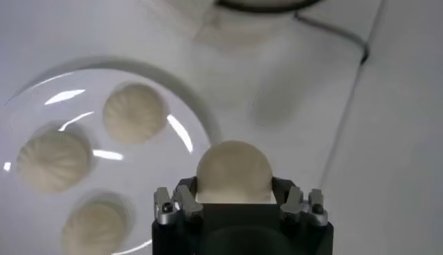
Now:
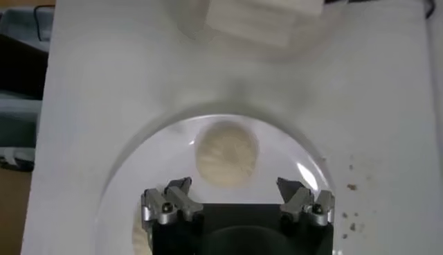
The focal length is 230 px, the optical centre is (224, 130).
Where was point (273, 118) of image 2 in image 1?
[193, 96]
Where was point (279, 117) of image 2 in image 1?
[199, 97]
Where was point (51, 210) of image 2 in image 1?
out of view
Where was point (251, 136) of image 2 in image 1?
[163, 105]
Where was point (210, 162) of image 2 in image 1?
[113, 114]
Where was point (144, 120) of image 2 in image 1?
[68, 56]
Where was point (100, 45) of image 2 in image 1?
out of view
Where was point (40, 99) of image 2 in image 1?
out of view
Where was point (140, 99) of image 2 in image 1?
[71, 35]
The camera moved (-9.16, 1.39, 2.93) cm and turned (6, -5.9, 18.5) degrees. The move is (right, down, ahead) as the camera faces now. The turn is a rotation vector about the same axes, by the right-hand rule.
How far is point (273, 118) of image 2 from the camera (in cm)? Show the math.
In image 1: (193, 96)
Lens distortion: small
With the camera's turn undone = (193, 96) rotated by (-6, 5.9, -18.5) degrees = (211, 128)
Disparity in x = 211 - 273 = -62 px
Pixels from centre = 211 - 224 = -13 px
Depth = (focal length × move right - pixels from centre × move ahead) / disparity = (230 × (-9.16) - (-13) × 2.93) / (-62) = (-2106.8 - (-38.09)) / (-62) = -2068.71 / (-62) = 33.4 cm
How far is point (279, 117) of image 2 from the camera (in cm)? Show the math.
In image 1: (199, 97)
Lens distortion: small
With the camera's turn undone = (199, 97) rotated by (-6, 5.9, -18.5) degrees = (217, 127)
Disparity in x = 217 - 279 = -62 px
Pixels from centre = 217 - 224 = -7 px
Depth = (focal length × move right - pixels from centre × move ahead) / disparity = (230 × (-9.16) - (-7) × 2.93) / (-62) = (-2106.8 - (-20.51)) / (-62) = -2086.29 / (-62) = 33.6 cm
